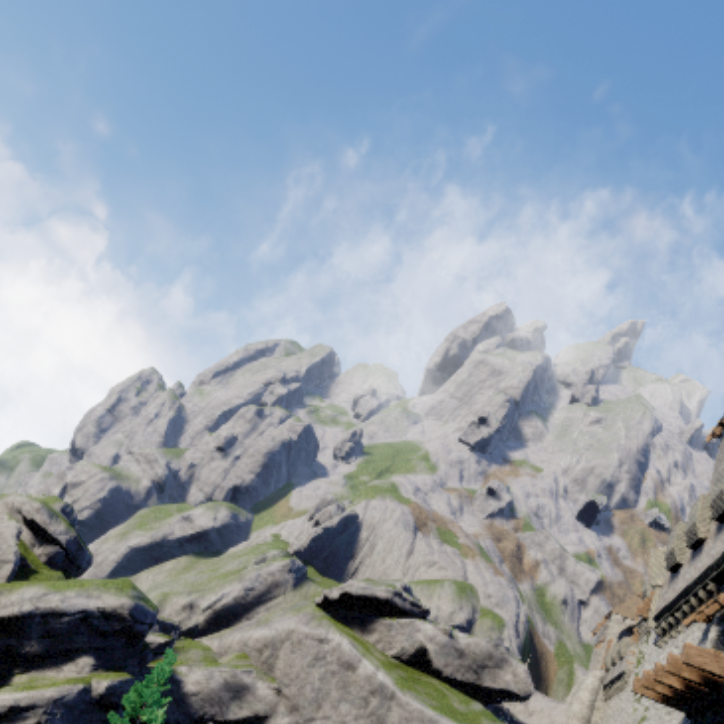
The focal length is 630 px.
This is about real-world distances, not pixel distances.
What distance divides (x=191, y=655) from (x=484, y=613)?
116 feet

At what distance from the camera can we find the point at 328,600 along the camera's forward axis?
5394 centimetres

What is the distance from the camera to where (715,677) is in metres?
18.4

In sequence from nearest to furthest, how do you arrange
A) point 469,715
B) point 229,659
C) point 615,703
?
point 469,715 < point 229,659 < point 615,703

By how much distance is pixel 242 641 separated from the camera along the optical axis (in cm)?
5243

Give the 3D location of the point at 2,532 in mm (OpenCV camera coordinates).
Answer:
(-25919, 12352, 41225)

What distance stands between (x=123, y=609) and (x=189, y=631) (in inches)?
754

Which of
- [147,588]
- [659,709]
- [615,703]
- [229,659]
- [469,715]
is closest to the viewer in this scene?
[659,709]

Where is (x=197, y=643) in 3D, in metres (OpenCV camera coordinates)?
(-14.61, 24.91, 51.66)

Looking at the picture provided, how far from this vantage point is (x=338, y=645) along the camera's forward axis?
48872 mm

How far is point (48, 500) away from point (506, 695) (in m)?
43.1

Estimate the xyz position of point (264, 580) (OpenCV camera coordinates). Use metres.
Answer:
(-10.55, 23.29, 63.80)

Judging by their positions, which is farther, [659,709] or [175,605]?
[175,605]

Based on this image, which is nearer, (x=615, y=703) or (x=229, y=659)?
(x=229, y=659)

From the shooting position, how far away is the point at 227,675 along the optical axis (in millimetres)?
46396

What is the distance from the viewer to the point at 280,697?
4805 centimetres

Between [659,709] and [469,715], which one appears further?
[469,715]

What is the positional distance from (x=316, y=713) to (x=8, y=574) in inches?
988

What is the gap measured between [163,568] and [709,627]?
6511 centimetres

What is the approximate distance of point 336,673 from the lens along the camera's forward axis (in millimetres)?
47427

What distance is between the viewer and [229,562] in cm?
6950

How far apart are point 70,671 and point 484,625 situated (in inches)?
1803

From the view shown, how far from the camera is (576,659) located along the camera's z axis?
7865 cm
